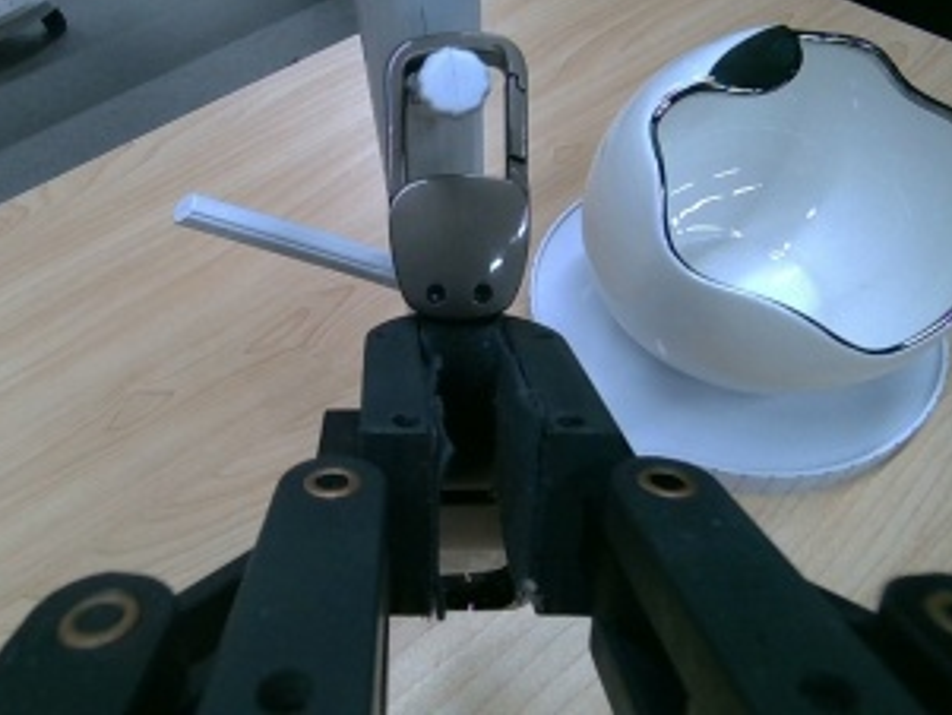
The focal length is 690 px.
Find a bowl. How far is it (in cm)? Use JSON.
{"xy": [792, 185], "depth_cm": 28.4}
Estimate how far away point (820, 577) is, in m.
0.239
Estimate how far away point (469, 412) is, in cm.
11.1
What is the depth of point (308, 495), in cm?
7.1
